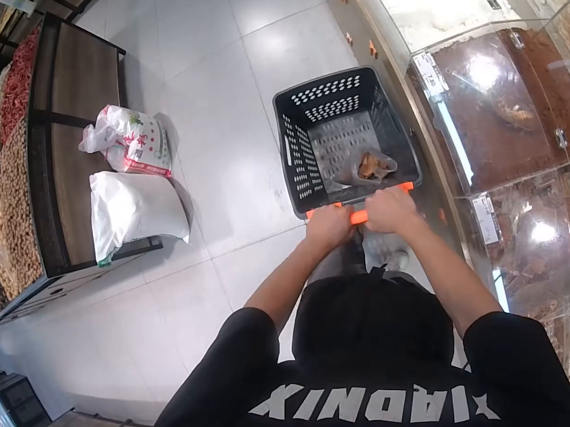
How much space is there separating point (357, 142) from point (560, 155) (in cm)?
94.1

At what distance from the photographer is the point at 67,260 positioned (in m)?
1.031

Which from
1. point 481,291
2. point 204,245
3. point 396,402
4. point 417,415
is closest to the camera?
point 417,415

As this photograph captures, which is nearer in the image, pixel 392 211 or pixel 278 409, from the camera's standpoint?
pixel 278 409

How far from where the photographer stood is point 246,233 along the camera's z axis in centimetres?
153.0

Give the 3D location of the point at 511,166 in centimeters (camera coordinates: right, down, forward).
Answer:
(44.5, -10.0, 44.0)

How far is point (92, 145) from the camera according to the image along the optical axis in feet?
4.123

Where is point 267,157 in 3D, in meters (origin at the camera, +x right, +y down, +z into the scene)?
(-0.097, -0.294, 1.500)

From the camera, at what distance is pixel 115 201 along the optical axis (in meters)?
1.246

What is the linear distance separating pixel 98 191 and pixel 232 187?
74.8 cm

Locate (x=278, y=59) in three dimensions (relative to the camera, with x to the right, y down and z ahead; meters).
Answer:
(-0.068, -0.883, 1.501)

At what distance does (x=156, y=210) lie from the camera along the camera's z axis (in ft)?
4.550

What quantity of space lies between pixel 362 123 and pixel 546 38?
3.054 feet

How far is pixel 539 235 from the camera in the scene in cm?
54.7

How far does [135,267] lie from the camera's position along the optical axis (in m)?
1.727

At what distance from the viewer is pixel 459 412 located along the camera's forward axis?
18.9 centimetres

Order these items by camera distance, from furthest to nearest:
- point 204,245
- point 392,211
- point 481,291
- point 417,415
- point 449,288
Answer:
point 204,245 → point 392,211 → point 449,288 → point 481,291 → point 417,415

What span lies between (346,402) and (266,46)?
5.742 feet

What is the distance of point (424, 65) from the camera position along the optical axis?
507 mm

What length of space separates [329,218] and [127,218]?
108.5 cm

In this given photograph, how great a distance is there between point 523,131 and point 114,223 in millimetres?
1563

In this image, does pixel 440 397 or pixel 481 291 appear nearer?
pixel 440 397

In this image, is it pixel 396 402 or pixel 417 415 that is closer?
pixel 417 415
